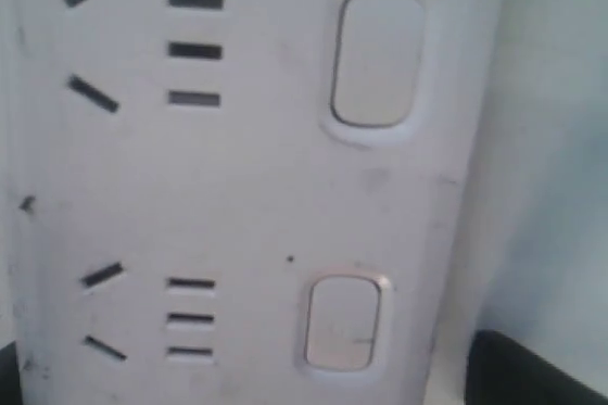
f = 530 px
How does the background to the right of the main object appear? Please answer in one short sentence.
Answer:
It is a pale, blurred area with a faint bluish-green tint.
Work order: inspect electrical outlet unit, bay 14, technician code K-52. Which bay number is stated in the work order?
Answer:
Bay 14
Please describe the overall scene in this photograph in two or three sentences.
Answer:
A pale, slightly marked power strip fills most of the view, with groups of dark socket slots on the left and rounded rectangular switches on the right. Dark shapes, probably the gripper's fingers, intrude at the lower corners. The area to the right is pale and blurred.
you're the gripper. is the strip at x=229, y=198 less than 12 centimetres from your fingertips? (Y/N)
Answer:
Y
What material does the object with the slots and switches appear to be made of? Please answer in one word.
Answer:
Plastic
